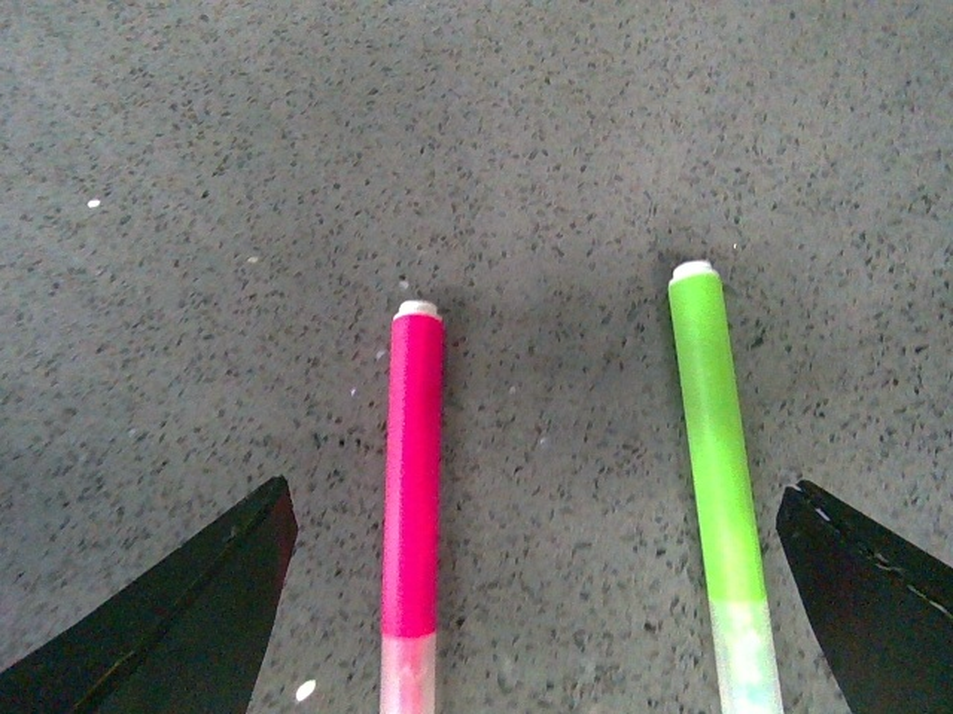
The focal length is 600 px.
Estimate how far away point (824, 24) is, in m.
0.201
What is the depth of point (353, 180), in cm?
20.5
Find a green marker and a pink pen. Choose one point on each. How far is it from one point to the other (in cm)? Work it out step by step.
Green marker: at (749, 687), depth: about 14.8 cm
Pink pen: at (411, 490), depth: about 16.6 cm
Difference in the image plane: about 9.9 cm
Depth difference = 16.6 - 14.8 = 1.8 cm
Total distance = sqrt(difference in the image plane^2 + depth difference^2) = sqrt(9.9^2 + 1.8^2) = 10.1 cm
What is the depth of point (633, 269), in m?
0.188
